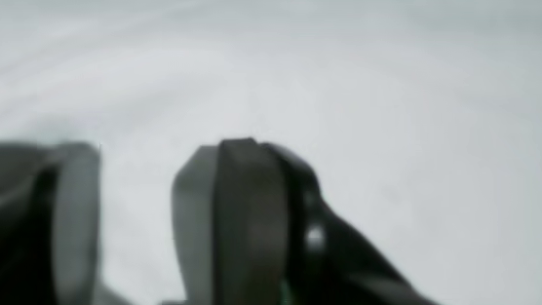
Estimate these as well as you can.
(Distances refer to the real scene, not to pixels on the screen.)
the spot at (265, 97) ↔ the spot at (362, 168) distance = 0.03 m
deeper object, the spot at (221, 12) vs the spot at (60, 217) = the spot at (221, 12)
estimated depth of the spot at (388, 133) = 0.14 m
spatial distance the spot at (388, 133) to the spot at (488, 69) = 0.03 m
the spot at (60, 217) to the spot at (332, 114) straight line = 0.07 m
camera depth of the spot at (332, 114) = 0.14 m
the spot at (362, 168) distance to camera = 0.13 m
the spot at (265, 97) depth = 0.14 m
